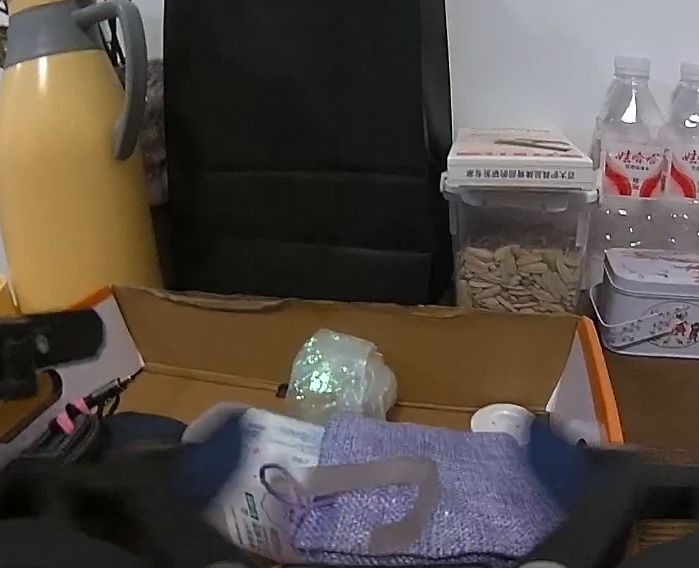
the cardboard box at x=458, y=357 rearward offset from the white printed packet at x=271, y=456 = 4.4 inches
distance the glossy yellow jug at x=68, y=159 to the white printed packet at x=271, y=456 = 11.6 inches
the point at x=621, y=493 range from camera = 2.7 inches
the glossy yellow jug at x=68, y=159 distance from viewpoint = 14.3 inches
